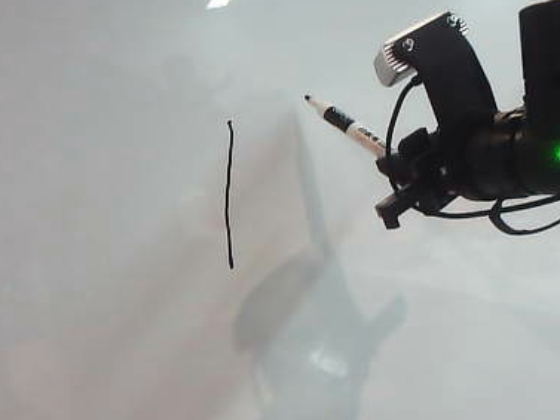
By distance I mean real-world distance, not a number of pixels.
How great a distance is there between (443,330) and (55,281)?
1.206 feet

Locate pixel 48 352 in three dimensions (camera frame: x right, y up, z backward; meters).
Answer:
(-0.178, -0.111, -0.548)

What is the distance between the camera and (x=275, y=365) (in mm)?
612

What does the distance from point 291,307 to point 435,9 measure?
0.325 m

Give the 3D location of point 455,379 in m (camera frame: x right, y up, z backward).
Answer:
(0.181, -0.176, -0.680)

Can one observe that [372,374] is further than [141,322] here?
Yes

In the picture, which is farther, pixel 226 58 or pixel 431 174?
pixel 226 58

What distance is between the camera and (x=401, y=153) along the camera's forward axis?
0.462 metres

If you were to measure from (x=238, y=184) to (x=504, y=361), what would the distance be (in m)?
0.349

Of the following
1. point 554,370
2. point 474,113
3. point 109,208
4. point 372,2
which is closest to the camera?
point 474,113

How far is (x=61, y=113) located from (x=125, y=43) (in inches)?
2.95

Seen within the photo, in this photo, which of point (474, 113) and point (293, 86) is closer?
point (474, 113)

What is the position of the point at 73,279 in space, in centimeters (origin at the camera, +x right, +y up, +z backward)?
(-16.0, -5.5, -55.2)

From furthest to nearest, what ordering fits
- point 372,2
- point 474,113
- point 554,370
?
1. point 554,370
2. point 372,2
3. point 474,113

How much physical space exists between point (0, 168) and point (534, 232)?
0.517 meters

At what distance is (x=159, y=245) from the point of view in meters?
0.574

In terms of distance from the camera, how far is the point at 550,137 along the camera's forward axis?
374mm

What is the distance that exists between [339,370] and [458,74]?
0.319m

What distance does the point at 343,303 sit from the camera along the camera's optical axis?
634mm

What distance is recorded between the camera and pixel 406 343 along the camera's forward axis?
0.659 metres

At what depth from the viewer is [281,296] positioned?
0.612 meters

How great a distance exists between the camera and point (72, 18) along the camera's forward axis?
0.547m

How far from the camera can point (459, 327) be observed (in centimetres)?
68.1
